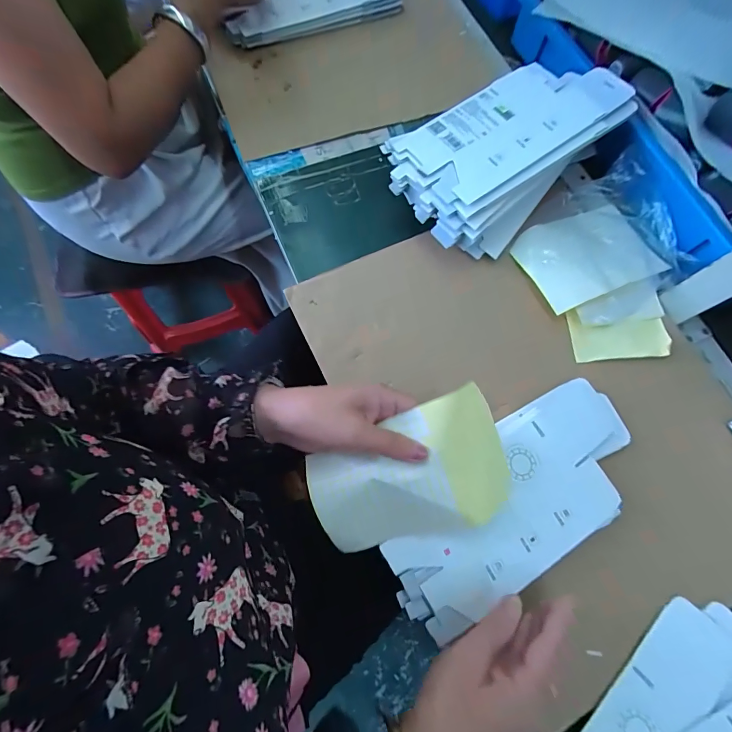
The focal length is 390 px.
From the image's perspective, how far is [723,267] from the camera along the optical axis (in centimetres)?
39.9

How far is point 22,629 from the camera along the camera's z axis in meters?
0.140

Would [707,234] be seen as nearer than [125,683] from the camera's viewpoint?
No

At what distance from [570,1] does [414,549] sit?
796 millimetres

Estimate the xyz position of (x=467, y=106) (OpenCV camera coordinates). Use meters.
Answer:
(0.124, -0.315, 0.469)

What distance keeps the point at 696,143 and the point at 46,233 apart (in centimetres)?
181.4

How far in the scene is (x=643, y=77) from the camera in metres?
0.500

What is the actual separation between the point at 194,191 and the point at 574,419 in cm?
67.6

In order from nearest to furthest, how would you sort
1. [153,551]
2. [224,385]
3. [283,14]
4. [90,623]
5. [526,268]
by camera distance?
1. [90,623]
2. [153,551]
3. [224,385]
4. [526,268]
5. [283,14]

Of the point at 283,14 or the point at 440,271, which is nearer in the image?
the point at 440,271

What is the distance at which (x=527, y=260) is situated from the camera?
455mm

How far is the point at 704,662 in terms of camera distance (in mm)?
353

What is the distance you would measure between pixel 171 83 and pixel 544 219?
54.4 cm

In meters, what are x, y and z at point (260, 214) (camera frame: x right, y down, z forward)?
(-0.191, -0.274, 0.700)

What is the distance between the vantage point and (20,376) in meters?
0.257

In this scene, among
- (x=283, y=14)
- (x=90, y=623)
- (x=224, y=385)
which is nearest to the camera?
(x=90, y=623)

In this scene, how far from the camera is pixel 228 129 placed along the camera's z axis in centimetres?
52.8

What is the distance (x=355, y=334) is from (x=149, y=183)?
450 mm

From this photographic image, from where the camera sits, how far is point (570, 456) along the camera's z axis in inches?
15.41

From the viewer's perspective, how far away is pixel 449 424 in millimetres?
338

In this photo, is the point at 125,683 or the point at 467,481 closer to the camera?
the point at 125,683

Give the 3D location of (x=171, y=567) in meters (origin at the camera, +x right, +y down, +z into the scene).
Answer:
(-0.101, 0.105, 0.202)

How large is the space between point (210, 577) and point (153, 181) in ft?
2.050
